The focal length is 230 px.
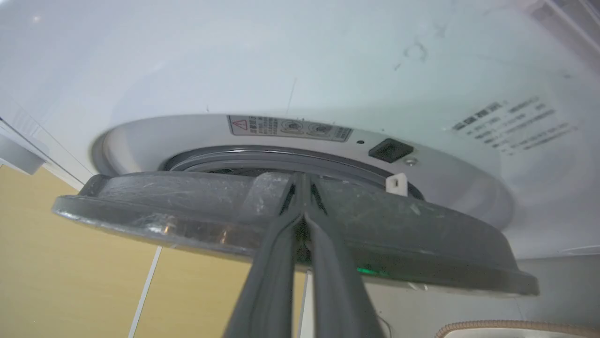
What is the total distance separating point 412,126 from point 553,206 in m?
0.172

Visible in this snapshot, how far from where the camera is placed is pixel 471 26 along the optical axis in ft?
0.210

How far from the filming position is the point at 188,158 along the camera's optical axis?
0.705ft

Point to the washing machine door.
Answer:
[164,207]

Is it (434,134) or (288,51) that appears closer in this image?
(288,51)

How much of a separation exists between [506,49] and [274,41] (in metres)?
0.072

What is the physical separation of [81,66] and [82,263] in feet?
3.628

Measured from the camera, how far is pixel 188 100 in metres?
0.109

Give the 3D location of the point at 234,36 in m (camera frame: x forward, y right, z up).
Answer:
(0.076, -0.022, 0.043)

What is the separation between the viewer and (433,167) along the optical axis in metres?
0.175

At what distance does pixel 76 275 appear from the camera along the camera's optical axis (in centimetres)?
81.4

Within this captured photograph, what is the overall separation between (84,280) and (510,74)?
4.041 feet

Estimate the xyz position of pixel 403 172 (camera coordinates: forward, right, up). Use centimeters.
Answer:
(18.6, 8.4, -0.4)

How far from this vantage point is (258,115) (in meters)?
0.113

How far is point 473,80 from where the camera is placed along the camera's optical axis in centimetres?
7.9

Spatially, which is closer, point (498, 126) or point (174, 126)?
point (498, 126)

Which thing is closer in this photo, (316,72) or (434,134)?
(316,72)

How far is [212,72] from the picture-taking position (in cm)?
9.2
